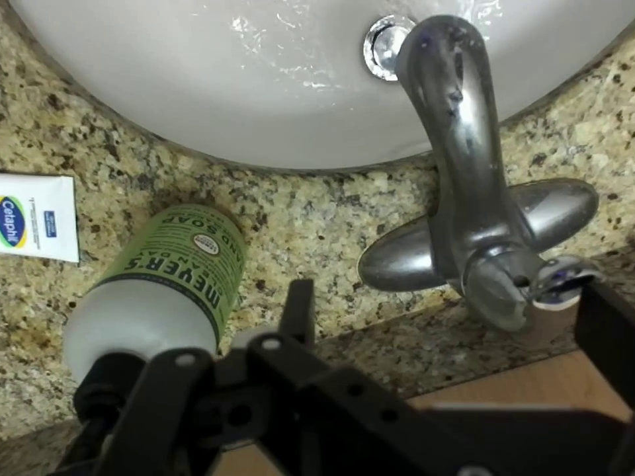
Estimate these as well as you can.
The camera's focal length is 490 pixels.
Question: Which has the larger distance to the camera, pixel (56, 441) or pixel (393, 23)? Answer in a sentence.
Answer: That's pixel (56, 441).

Question: What's the distance to the green soap bottle located at (178, 264) from the camera position (inches)? Answer in a sentence.
Answer: It's roughly 9.2 in from the lens.

Question: Find the distance between the green soap bottle located at (178, 264) and pixel (458, 183). Answer in inches. Tell me briefly.
Answer: 5.5 in or so.

